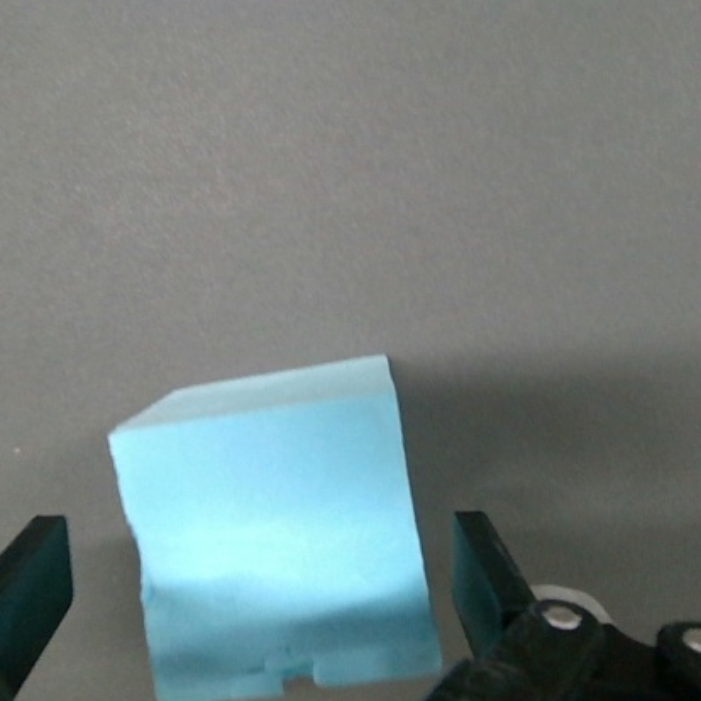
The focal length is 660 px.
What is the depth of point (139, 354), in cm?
19.3
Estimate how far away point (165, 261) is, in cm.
19.2
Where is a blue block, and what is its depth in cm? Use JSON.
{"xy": [268, 503], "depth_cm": 12.8}
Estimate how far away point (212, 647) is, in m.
0.129
